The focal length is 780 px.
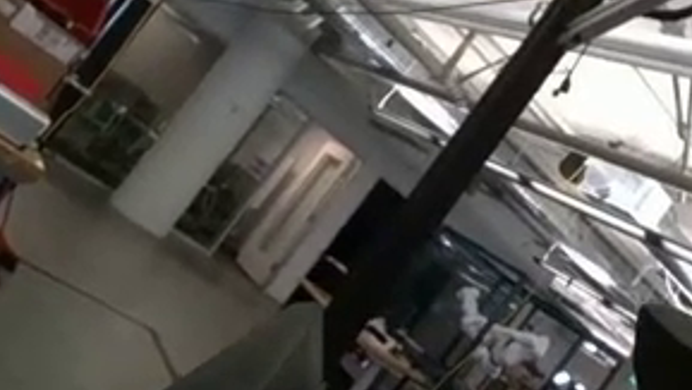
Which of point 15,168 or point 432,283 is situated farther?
point 432,283

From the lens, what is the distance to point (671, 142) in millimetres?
4733

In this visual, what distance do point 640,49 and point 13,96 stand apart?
277.2 cm

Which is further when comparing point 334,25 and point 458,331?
point 334,25

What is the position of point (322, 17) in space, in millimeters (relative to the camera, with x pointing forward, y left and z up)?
(6187, 172, 1396)

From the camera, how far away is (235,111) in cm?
624.3

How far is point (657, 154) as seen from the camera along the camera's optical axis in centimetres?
487.0

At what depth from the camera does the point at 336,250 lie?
20.556ft

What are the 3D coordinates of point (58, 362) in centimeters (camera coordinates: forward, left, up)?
(388.8, 138.4, -81.7)

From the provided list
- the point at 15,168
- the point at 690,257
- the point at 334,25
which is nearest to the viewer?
the point at 15,168

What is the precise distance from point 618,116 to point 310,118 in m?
2.476

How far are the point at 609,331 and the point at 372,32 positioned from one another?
2888 mm

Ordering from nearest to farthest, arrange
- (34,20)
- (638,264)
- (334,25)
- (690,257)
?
(34,20) < (690,257) < (638,264) < (334,25)

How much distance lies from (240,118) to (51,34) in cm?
341.0

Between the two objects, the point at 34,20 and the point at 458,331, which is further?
the point at 458,331

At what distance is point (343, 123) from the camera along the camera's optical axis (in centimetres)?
635.3

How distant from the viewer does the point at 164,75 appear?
621.9cm

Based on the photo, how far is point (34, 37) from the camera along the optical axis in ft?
9.224

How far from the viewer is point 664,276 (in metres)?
5.525

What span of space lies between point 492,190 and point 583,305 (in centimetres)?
107.8

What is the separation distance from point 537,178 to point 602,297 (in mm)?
1004

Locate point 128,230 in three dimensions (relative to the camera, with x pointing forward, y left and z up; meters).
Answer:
(6.531, 1.762, -0.297)

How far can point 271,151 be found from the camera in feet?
20.534
